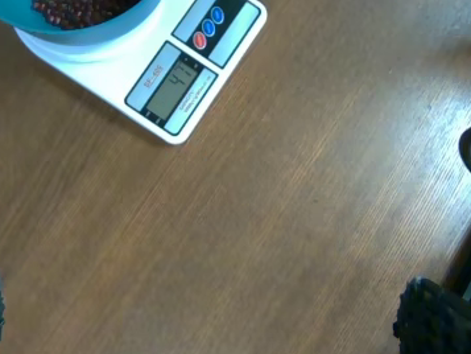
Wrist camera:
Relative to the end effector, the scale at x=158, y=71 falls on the left.
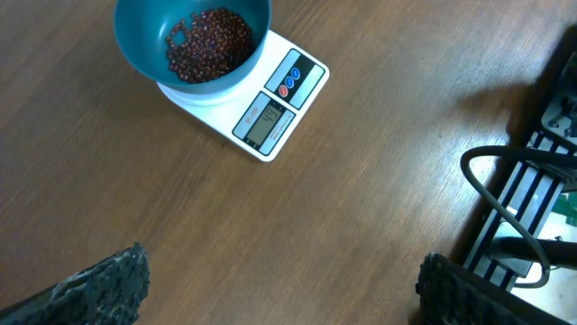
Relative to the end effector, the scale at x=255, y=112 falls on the left.
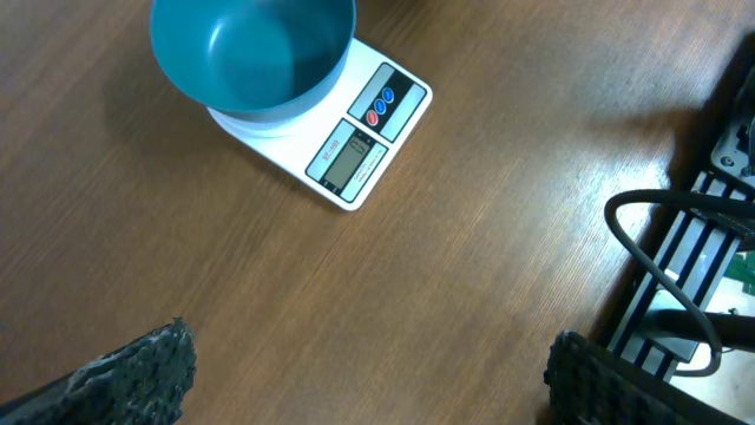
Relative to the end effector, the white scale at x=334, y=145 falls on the left.
